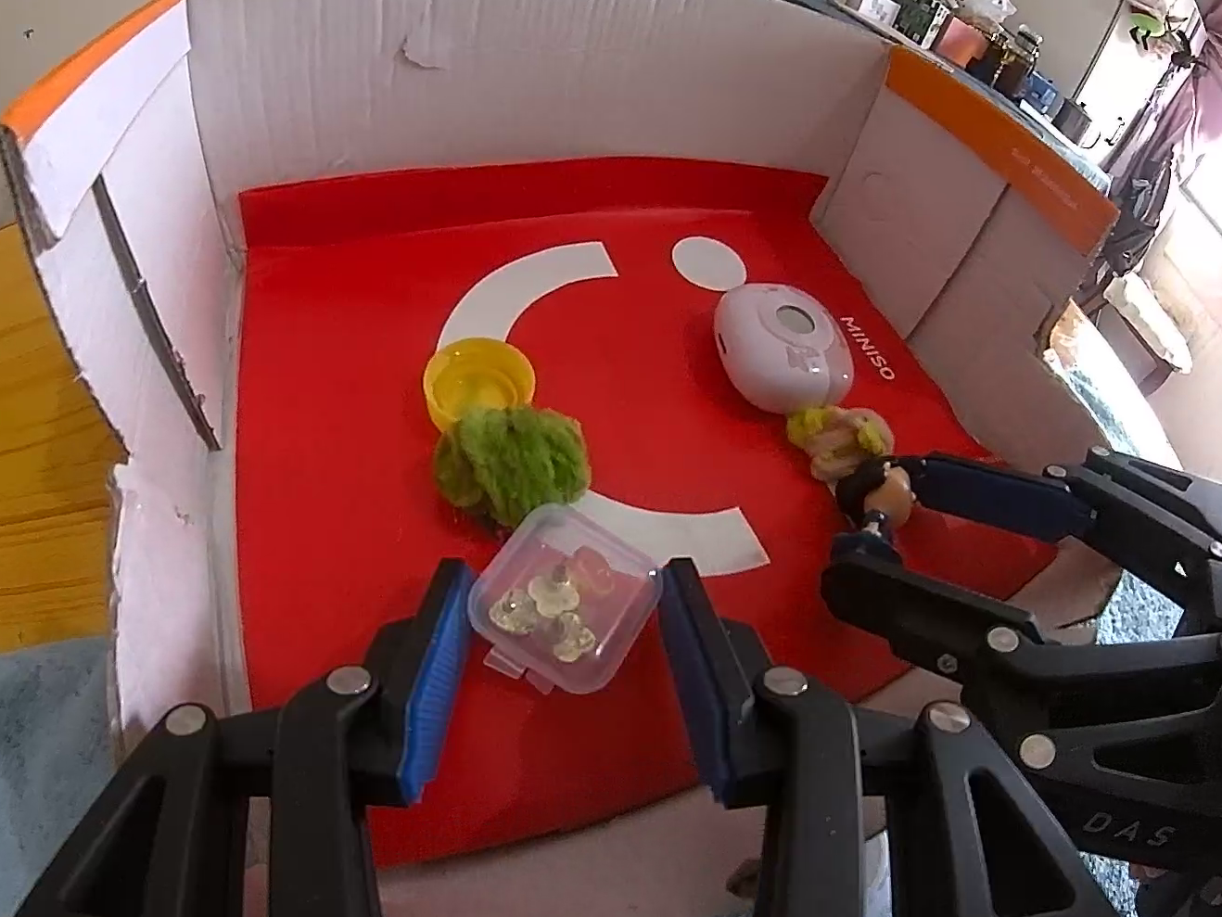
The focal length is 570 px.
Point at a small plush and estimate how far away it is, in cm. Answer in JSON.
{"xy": [510, 462], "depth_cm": 12.6}
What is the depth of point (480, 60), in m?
0.16
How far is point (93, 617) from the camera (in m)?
0.11
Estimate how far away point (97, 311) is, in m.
0.08
